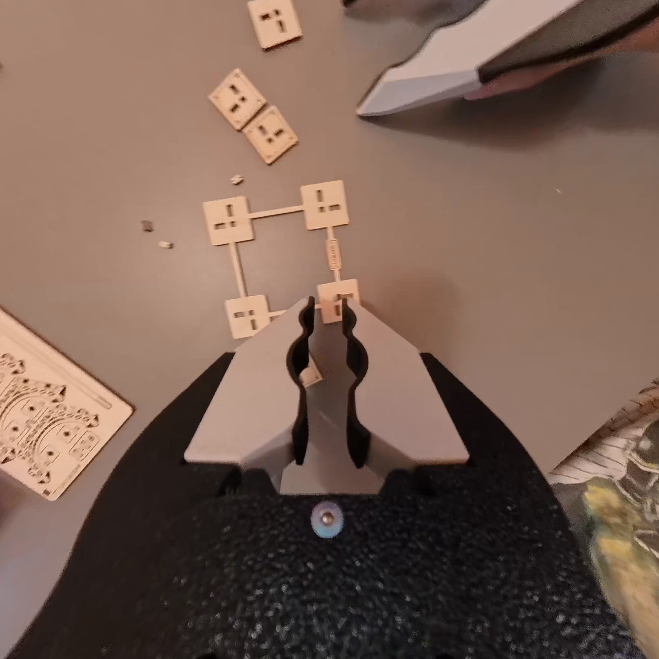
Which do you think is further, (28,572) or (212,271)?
(28,572)

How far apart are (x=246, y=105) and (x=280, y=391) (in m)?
0.167

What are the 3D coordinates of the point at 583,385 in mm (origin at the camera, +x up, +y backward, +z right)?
(-40, -197, 181)

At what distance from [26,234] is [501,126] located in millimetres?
293

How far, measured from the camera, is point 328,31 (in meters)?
0.155

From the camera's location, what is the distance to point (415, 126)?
0.541ft

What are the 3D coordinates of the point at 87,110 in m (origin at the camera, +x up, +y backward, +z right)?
(0.124, -0.156, -0.137)

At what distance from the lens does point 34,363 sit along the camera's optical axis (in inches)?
6.92

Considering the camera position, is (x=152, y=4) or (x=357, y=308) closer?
(x=357, y=308)

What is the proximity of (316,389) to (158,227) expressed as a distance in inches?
5.62

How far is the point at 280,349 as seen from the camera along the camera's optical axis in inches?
3.83

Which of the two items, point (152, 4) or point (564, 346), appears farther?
point (564, 346)

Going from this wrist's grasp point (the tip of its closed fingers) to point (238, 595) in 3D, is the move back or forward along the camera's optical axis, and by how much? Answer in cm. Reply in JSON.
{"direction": "back", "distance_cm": 11.1}

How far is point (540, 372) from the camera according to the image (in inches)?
7.64

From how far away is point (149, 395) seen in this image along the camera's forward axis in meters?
0.185

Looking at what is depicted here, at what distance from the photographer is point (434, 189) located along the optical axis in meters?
0.171

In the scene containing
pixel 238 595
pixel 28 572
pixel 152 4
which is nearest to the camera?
pixel 238 595

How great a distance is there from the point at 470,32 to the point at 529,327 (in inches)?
6.38

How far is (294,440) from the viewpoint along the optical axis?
0.231 ft

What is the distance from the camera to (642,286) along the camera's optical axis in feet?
0.612

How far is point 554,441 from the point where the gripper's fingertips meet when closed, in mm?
198

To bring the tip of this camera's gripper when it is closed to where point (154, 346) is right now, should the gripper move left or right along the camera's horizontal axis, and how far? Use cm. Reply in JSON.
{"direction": "left", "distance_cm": 11.4}

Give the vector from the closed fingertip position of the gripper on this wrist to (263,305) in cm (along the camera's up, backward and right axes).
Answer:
(0.1, -2.4, -4.2)

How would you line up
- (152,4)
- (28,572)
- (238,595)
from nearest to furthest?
1. (238,595)
2. (152,4)
3. (28,572)

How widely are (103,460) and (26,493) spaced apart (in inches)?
2.34

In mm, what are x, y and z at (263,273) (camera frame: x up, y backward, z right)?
(36, -176, -42)

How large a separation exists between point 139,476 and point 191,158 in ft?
0.566
